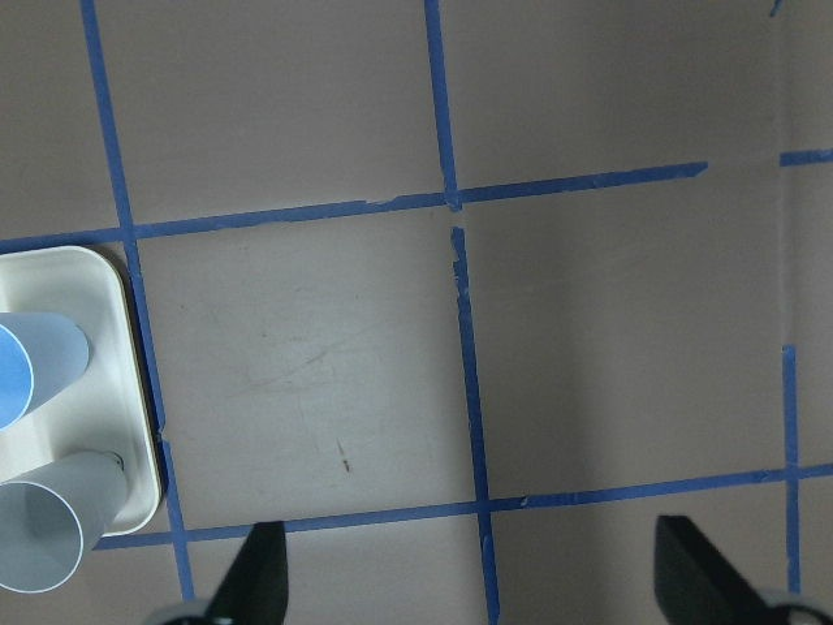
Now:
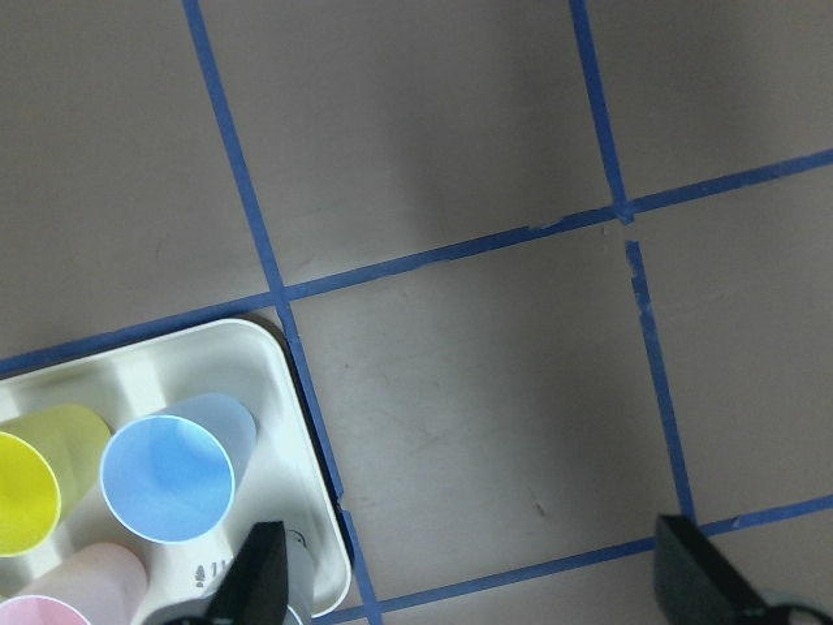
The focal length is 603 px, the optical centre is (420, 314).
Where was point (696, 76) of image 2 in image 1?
[530, 87]
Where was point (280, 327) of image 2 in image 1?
[125, 261]
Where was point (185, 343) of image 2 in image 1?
[34, 262]
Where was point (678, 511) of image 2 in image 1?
[472, 484]
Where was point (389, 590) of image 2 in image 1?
[197, 521]
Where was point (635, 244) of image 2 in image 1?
[460, 230]
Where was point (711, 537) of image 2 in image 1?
[501, 512]
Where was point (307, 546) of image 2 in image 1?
[125, 469]
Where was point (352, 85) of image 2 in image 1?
[217, 48]
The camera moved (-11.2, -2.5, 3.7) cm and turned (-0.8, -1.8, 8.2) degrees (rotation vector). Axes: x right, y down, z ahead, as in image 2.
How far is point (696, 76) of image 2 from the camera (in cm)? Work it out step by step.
Same point in image 1: (530, 87)
Lens distortion: small
Without the rotation = (530, 87) rotated by (0.8, 1.8, -8.2) degrees = (516, 61)
Shift in x = 516 - 696 = -180 px
Pixels from centre = 516 - 420 = 96 px
Depth = (focal length * move right - pixels from centre * move ahead) / shift = (603 * (-11.2) - 96 * 3.7) / (-180) = (-6753.6 - 355.2) / (-180) = -7108.8 / (-180) = 39.5 cm
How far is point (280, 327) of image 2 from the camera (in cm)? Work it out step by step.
Same point in image 1: (125, 261)
Lens distortion: small
Without the rotation = (125, 261) rotated by (0.8, 1.8, -8.2) degrees = (143, 294)
Shift in x = 143 - 280 = -137 px
Pixels from centre = 143 - 420 = -277 px
Depth = (focal length * move right - pixels from centre * move ahead) / shift = (603 * (-11.2) - (-277) * 3.7) / (-137) = (-6753.6 - (-1024.9)) / (-137) = -5728.7 / (-137) = 41.8 cm
